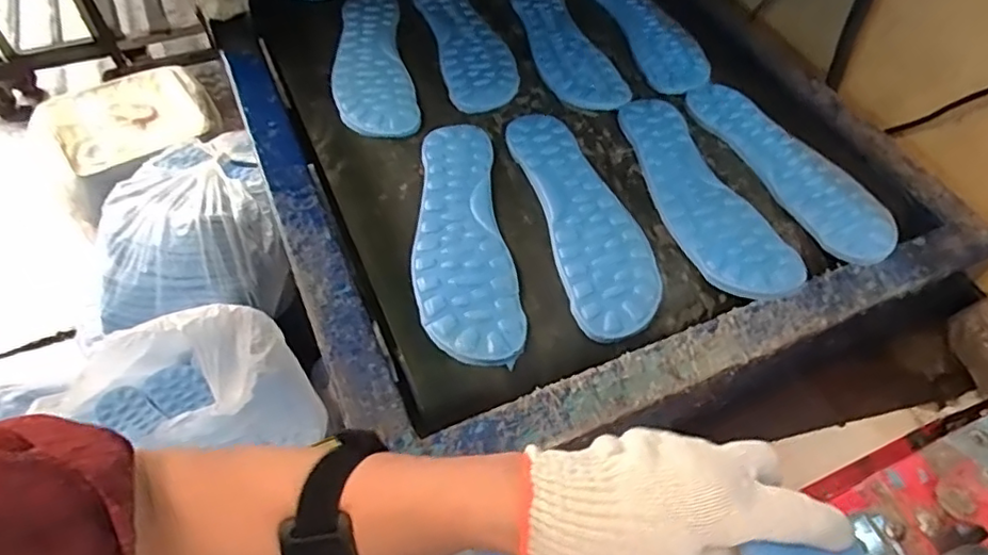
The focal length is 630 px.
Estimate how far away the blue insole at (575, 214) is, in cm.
56.3
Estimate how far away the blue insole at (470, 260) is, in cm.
54.3
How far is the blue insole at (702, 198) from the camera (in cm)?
58.5
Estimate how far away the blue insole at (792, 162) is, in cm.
61.0
